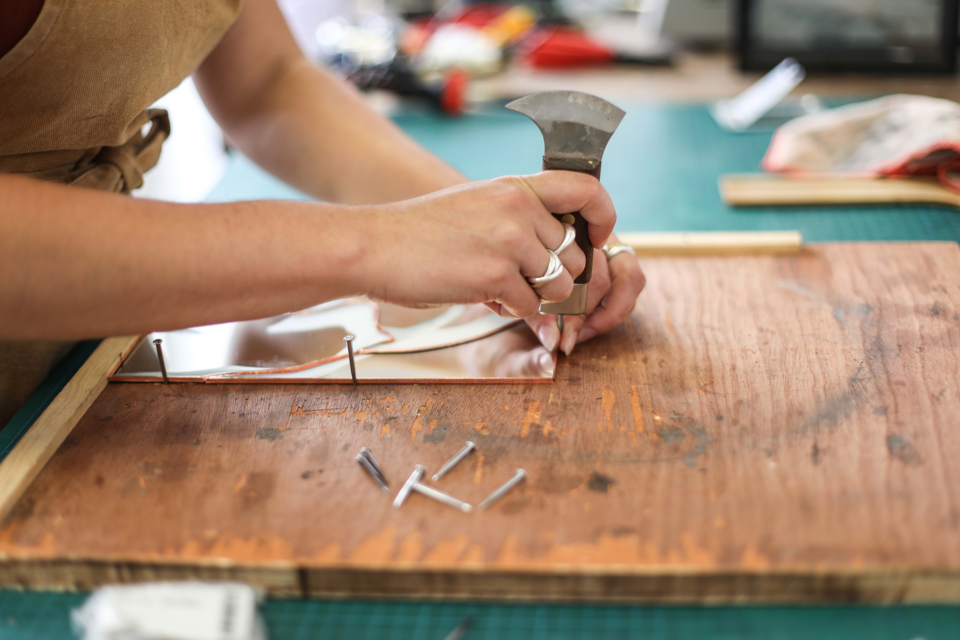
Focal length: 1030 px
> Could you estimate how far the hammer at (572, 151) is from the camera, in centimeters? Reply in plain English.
The hammer at (572, 151) has a depth from the camera of 70.7 centimeters.
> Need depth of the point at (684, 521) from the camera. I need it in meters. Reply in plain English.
Relative to the camera, the point at (684, 521) sits at a depth of 0.632 meters.
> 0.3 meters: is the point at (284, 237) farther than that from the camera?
Yes.
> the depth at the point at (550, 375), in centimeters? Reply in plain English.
In camera coordinates, the point at (550, 375) has a depth of 76.6 centimeters.
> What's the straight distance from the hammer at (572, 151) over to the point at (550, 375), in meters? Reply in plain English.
The segment joining the hammer at (572, 151) and the point at (550, 375) has a length of 0.169 meters.
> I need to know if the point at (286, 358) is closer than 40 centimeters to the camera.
No.
